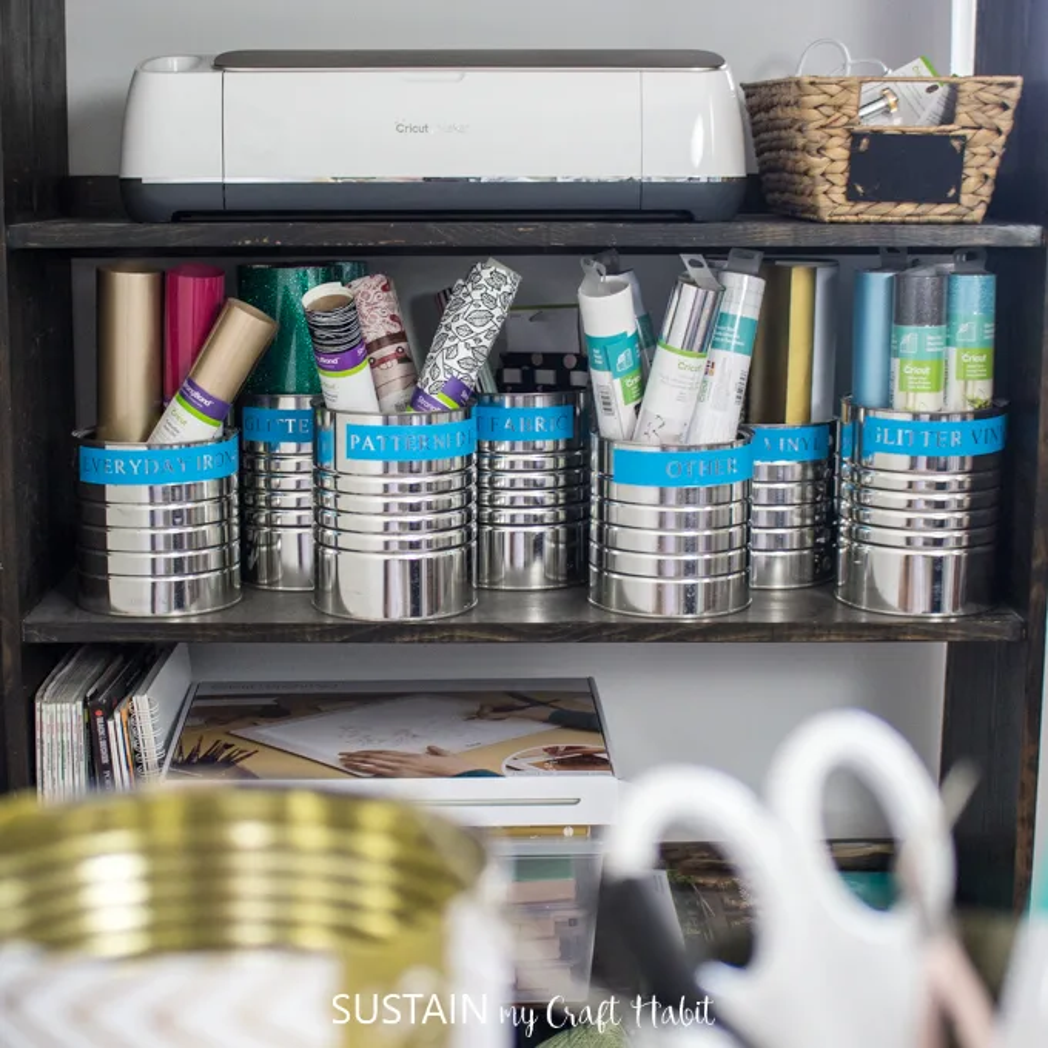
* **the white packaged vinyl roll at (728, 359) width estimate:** 0.04m
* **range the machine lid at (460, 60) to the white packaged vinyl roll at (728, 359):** 0.36m
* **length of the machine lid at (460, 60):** 0.46m
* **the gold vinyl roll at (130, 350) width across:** 0.06m
